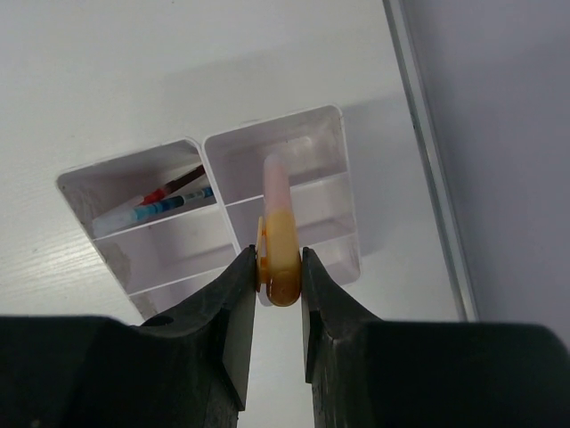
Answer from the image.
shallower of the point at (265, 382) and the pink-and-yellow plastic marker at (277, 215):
point at (265, 382)
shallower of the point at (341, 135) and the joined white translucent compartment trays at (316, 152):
point at (341, 135)
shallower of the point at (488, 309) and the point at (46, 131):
point at (46, 131)
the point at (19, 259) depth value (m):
0.349
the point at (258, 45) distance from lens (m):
0.352
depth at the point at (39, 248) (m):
0.350
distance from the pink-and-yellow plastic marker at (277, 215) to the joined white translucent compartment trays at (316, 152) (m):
0.213
